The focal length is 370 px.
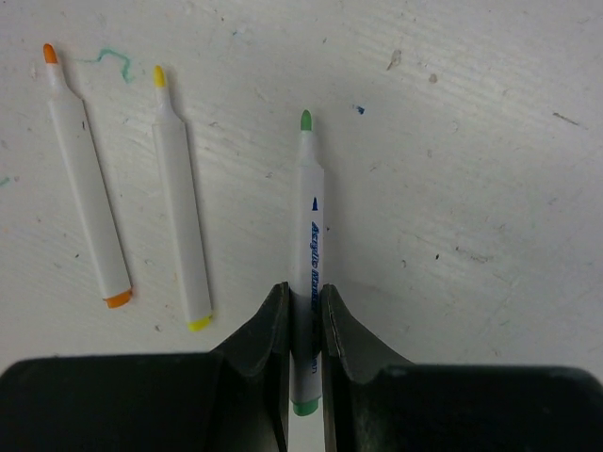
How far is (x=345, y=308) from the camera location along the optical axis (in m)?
0.111

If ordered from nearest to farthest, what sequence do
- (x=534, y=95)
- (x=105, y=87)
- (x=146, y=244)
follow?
1. (x=534, y=95)
2. (x=105, y=87)
3. (x=146, y=244)

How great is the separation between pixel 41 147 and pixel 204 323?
0.349 ft

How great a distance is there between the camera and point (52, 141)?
15.9 centimetres

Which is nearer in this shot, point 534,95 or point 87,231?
point 534,95

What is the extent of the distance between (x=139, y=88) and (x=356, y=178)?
0.093m

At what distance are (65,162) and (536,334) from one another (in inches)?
8.24

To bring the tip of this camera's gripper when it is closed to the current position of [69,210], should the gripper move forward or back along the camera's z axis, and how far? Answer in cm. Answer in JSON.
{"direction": "forward", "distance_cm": 2.0}

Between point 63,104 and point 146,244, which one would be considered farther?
point 146,244

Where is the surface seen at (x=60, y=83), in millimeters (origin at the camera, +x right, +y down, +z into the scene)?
(-99, -59, 145)

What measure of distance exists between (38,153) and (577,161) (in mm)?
219

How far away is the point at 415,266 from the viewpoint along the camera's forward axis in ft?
0.505

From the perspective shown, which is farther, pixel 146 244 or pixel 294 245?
pixel 146 244

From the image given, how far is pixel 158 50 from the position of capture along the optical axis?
0.140 metres

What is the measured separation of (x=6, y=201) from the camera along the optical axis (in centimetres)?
17.2

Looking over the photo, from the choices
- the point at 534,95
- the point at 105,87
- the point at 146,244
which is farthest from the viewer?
the point at 146,244

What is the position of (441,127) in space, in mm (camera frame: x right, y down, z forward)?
(49, -38, 135)

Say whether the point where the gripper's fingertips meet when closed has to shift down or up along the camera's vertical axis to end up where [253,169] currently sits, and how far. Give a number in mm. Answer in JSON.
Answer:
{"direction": "up", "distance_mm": 43}

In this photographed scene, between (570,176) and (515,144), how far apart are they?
24 millimetres

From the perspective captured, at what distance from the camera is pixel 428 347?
166 mm

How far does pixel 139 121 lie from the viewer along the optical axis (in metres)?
0.150

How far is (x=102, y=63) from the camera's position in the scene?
145 millimetres

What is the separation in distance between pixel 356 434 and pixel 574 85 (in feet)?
0.443

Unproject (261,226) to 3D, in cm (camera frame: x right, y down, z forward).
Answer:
(-2.0, -0.2, 15.8)

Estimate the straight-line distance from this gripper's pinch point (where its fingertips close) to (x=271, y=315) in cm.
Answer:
4.6

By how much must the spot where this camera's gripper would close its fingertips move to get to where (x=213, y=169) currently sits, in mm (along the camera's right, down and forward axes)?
(-38, -44, 3)

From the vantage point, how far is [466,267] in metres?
0.151
